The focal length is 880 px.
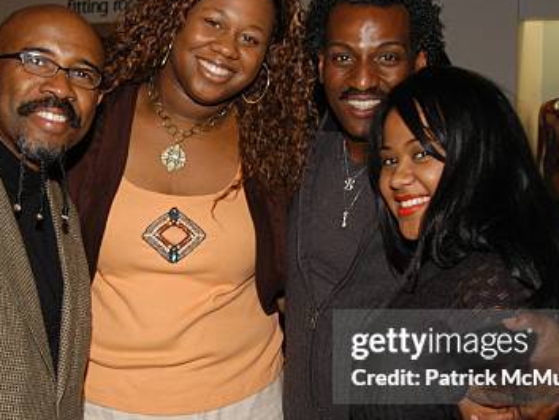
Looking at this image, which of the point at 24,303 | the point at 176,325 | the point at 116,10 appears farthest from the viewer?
the point at 116,10

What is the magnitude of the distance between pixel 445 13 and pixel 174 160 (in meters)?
4.42

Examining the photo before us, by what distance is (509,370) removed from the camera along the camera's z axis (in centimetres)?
145

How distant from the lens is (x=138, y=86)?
7.37 ft

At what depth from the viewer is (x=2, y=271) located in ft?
4.96

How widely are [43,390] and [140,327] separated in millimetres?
430

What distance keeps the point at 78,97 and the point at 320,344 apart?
2.63ft

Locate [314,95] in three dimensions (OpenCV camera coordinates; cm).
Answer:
(10, -31, 245)

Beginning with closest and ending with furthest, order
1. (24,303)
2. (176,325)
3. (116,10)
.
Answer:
(24,303) < (176,325) < (116,10)

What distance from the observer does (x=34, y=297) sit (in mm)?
1576

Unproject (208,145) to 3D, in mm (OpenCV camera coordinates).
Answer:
(-179, -162, 2213)

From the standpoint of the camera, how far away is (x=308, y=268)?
7.00ft

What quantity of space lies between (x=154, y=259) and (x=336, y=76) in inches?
25.6

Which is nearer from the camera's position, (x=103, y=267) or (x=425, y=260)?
(x=425, y=260)

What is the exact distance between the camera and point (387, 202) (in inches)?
72.3

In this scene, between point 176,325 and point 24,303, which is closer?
point 24,303

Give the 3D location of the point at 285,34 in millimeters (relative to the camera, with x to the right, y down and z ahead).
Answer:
(16, -451, 2296)

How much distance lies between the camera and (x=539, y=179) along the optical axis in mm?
1579

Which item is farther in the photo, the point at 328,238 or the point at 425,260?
the point at 328,238

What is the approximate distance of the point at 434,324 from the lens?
5.24 feet

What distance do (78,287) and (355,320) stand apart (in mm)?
636

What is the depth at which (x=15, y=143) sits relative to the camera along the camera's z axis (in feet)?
5.54

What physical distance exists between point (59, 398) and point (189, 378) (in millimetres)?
421
